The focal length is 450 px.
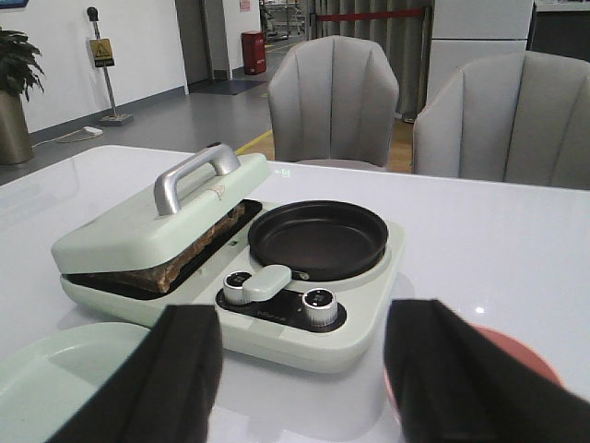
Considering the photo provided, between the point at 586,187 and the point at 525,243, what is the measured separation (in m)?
0.573

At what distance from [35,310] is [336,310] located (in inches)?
14.89

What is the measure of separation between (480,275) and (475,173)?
2.483 ft

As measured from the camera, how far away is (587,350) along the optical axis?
45.5cm

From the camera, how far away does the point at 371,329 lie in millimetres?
409

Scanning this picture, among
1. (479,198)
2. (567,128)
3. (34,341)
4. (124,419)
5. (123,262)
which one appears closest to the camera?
(124,419)

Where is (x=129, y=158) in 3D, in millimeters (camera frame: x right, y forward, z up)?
(-376, 1051, 121)

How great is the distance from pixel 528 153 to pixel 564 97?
0.509 feet

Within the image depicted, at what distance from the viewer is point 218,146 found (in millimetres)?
536

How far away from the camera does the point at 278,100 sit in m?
1.705

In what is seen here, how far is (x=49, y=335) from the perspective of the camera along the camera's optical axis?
1.542 ft

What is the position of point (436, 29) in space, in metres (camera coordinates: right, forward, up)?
(0.933, 2.965, 1.177)

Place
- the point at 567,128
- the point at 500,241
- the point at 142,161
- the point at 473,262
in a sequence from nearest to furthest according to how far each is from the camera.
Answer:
the point at 473,262, the point at 500,241, the point at 142,161, the point at 567,128

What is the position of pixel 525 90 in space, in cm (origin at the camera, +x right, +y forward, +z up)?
(60.3, 118.9, 31.1)

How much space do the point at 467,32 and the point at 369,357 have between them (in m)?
2.923

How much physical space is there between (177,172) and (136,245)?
8.8 cm

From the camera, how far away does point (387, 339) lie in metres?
0.105

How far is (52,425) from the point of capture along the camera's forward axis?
395 millimetres

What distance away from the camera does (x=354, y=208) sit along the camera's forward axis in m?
0.585

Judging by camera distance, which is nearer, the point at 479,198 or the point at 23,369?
the point at 23,369

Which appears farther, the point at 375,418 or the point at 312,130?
the point at 312,130

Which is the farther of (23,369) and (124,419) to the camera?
(23,369)

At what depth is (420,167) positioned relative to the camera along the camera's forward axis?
1.230 metres
